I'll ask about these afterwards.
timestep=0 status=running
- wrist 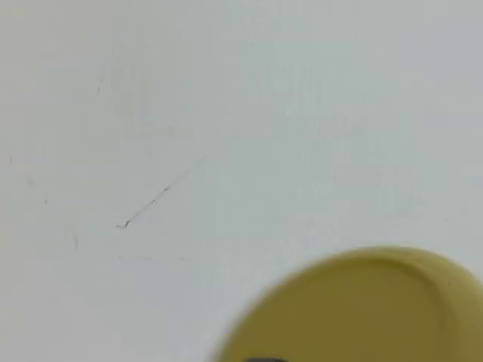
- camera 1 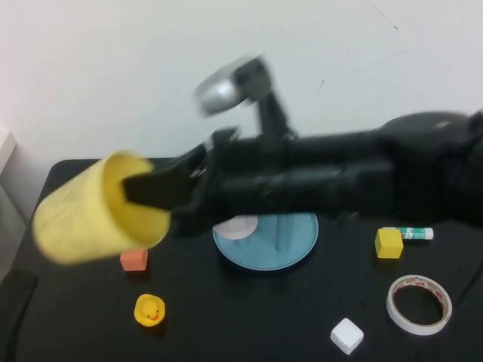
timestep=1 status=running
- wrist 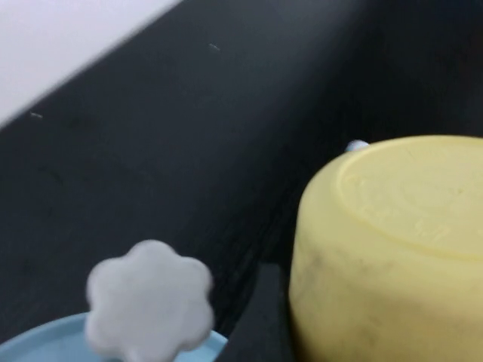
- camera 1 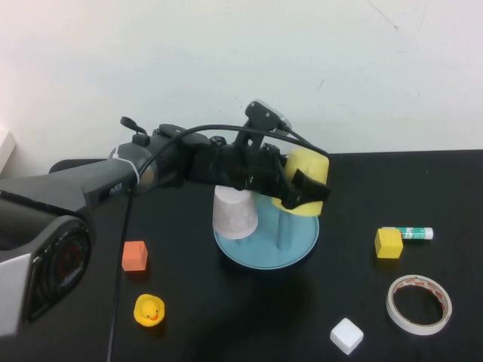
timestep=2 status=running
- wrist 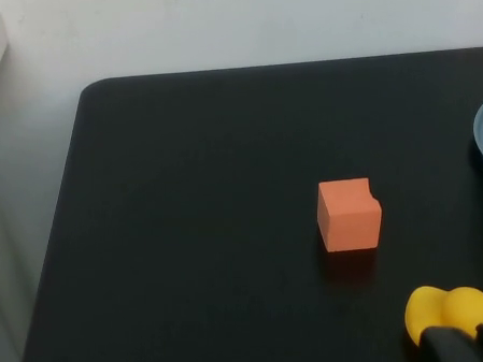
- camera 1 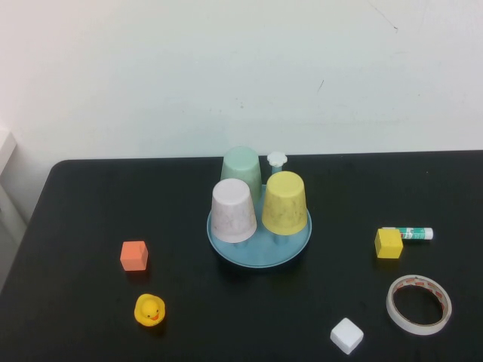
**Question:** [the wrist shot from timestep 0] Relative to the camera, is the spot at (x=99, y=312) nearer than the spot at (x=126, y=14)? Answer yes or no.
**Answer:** no

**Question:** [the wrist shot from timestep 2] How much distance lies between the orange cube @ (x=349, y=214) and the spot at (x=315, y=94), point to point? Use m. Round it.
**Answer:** ~0.22 meters

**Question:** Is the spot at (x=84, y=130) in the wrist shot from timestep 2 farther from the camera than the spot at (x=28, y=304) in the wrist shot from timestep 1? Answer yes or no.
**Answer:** yes

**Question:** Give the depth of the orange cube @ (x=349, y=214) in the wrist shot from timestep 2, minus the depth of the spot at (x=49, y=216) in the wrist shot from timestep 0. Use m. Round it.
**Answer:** -0.30 meters

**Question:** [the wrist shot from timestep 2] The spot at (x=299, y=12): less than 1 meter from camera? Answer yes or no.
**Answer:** yes

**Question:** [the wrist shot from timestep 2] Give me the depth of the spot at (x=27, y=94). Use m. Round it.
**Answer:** ~0.76 meters

